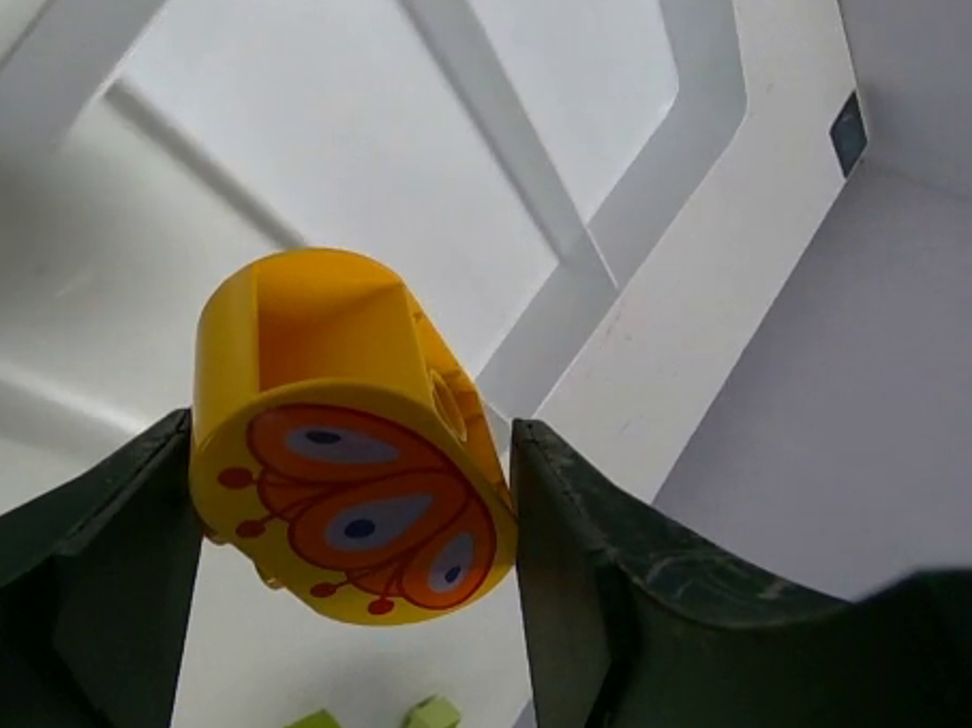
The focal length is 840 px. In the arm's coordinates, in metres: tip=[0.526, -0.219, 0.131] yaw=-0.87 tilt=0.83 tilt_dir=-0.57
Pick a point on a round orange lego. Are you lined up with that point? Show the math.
Round orange lego: pixel (347, 467)
Going straight down, the gripper lands at: (360, 434)
Offset right in the picture: about -0.016 m
Offset up in the picture: about 0.015 m, ignoring height (the point only appears below the landing spot because of the viewpoint)
Picture right, in the arm's axes = (cos(yaw), sin(yaw)) = (cos(-0.87), sin(-0.87)) = (0.645, -0.764)
Picture up, in the arm's axes = (-sin(yaw), cos(yaw)) = (0.764, 0.645)
Move = offset right * picture right + offset up * picture up = -0.016 * (0.645, -0.764) + 0.015 * (0.764, 0.645) = (0.001, 0.022) m
Target = tip + move = (0.526, -0.219) + (0.001, 0.022) = (0.527, -0.197) m
Distance to move = sqrt(0.001^2 + 0.022^2) = 0.022 m
Lined up (within 0.02 m)? 0.022 >= 0.02, so no
